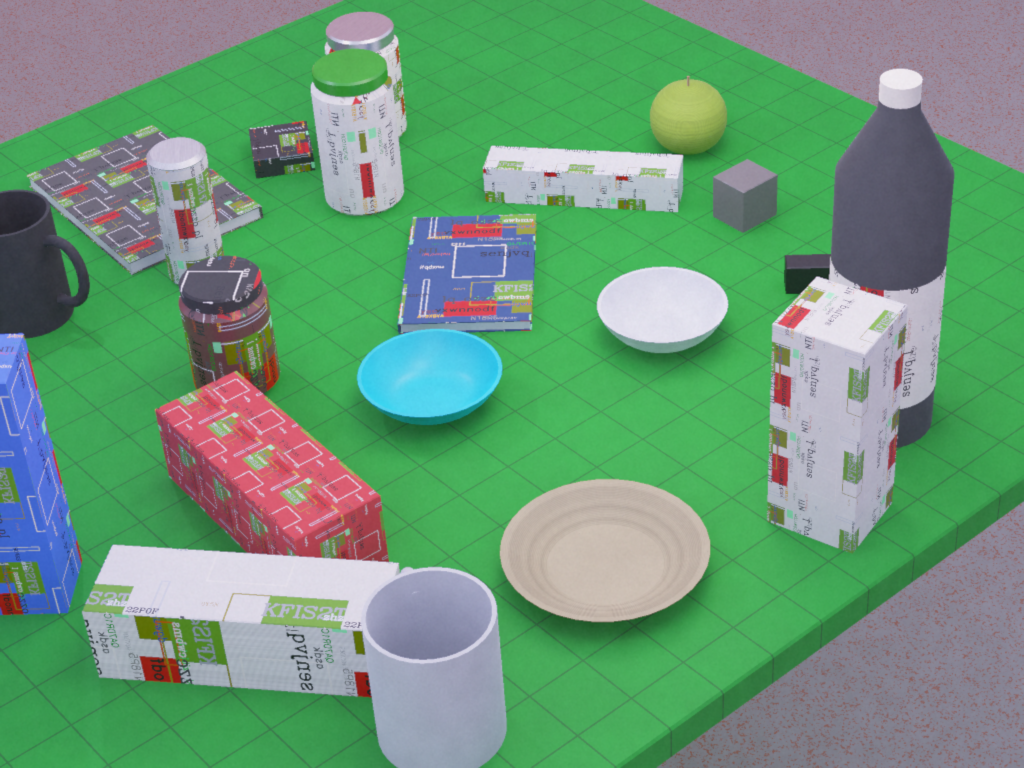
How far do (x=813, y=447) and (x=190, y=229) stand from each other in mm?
635

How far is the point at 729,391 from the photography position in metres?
1.648

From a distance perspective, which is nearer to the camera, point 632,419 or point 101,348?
point 632,419

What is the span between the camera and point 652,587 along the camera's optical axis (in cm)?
146.0

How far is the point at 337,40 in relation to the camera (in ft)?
6.327

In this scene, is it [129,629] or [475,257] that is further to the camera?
[475,257]

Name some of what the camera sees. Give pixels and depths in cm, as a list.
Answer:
- plate [605,550]: 149.5 cm
- jar [228,322]: 161.7 cm

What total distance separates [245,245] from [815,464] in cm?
66.1

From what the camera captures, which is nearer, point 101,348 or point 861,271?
point 861,271

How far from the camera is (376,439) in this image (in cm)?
162.4

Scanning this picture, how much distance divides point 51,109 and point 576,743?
2.383 metres

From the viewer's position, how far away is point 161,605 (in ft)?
4.538

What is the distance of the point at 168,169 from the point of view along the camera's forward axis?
1734 mm

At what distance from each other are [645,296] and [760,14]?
1.961 m

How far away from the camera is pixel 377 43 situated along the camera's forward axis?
1.928 metres

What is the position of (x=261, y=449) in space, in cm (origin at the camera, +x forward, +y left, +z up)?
(150.9, 19.2, -5.0)

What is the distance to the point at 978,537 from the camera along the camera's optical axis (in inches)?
96.32

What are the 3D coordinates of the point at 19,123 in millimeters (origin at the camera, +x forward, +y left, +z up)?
(3419, 856, 453)
